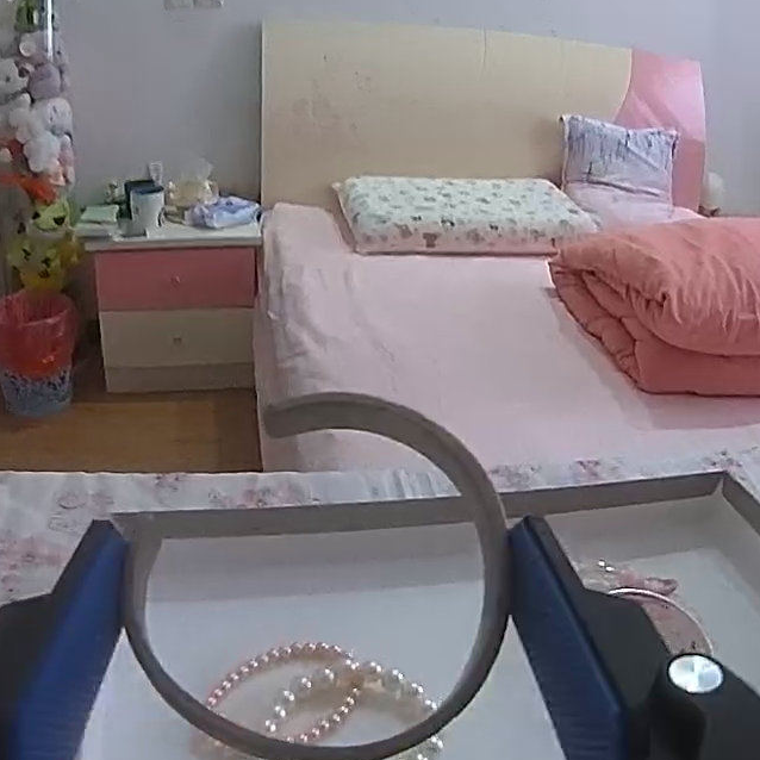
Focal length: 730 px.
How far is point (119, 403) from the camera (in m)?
1.987
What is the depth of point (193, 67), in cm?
203.0
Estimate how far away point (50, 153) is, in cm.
188.4
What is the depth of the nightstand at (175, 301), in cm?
205.8
